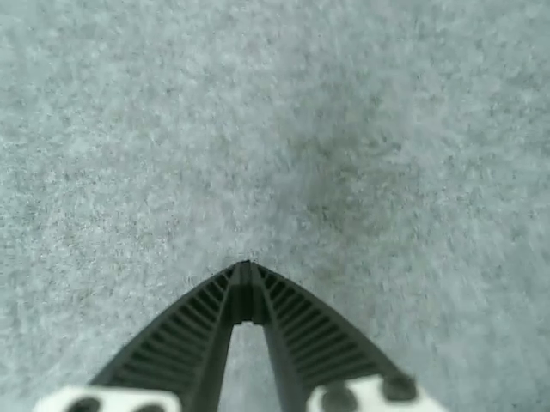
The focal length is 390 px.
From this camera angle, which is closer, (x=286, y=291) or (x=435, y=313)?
(x=286, y=291)

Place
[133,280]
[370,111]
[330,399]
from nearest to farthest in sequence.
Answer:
[330,399] < [133,280] < [370,111]

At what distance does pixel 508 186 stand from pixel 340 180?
4.62 inches

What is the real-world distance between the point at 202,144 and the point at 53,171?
99 millimetres

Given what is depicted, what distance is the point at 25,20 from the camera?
269 mm

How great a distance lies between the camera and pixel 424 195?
26.9 cm

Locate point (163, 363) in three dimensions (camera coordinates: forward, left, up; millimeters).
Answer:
(85, 24, -34)

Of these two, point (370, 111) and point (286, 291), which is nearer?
point (286, 291)

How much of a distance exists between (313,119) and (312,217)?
0.227ft

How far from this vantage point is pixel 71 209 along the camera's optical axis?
254mm

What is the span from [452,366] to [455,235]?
8.5 centimetres

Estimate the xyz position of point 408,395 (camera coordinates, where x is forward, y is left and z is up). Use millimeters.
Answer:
(74, -26, -36)

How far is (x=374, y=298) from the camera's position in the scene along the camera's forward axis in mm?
256

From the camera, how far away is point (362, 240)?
0.26 metres

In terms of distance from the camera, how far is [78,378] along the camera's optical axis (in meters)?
0.24

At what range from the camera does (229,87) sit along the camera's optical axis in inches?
10.69

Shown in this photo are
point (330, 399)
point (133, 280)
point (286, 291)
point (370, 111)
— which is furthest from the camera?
point (370, 111)

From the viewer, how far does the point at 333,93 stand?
0.28 m

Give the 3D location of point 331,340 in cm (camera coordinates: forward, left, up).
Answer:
(9.3, -1.4, -3.2)

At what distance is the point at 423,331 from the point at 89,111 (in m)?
0.27

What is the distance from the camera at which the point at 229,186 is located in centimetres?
26.0

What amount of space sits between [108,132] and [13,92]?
7.0cm

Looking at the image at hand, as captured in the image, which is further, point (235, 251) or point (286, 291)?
point (235, 251)
